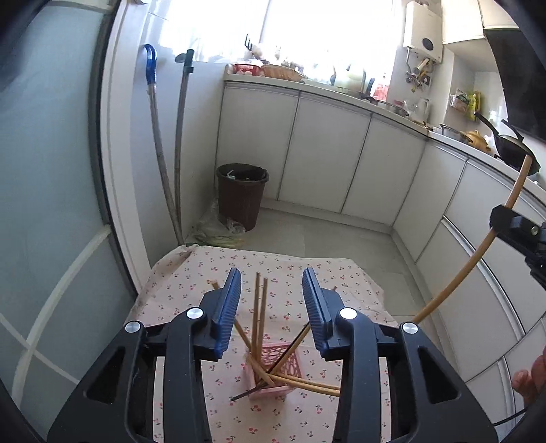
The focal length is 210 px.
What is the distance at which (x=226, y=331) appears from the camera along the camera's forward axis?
0.07m

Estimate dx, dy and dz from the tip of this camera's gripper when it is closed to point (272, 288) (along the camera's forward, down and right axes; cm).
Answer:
(35.1, 12.1, -0.2)

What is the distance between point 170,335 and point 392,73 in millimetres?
1941

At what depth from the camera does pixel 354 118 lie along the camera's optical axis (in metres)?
0.97

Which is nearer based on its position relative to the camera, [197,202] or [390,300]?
[390,300]

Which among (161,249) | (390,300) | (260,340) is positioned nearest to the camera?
(260,340)

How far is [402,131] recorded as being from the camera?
3.133 ft

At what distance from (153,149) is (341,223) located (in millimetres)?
1149

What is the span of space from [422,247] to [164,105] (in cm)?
130.9

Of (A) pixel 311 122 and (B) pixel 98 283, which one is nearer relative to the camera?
(B) pixel 98 283

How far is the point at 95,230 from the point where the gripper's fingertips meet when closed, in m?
0.32

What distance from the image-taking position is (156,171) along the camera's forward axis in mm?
571

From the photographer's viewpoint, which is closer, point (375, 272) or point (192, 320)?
point (192, 320)

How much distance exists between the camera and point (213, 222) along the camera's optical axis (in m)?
1.01

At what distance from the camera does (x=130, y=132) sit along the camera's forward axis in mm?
395

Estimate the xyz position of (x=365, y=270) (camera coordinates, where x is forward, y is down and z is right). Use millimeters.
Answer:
(1005, 248, 484)

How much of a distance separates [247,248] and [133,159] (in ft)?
2.20

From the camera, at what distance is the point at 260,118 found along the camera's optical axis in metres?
1.02

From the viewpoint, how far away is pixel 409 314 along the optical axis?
2.524 feet

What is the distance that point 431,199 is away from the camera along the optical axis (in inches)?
35.66

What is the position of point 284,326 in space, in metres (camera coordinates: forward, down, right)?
(0.402, 0.217, 0.024)

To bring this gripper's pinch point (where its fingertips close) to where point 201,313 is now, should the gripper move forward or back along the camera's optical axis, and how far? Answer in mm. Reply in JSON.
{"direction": "back", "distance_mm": 56}

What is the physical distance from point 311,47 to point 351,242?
1.53m

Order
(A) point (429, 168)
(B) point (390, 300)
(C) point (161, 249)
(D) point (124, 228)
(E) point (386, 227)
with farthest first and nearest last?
(E) point (386, 227) → (A) point (429, 168) → (B) point (390, 300) → (C) point (161, 249) → (D) point (124, 228)

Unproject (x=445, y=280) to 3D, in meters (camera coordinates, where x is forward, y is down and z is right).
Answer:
(0.698, 0.267, 0.789)

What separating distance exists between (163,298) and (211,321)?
415 mm

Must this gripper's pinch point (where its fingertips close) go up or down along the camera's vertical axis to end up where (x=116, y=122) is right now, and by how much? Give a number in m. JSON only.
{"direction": "up", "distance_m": 0.191}
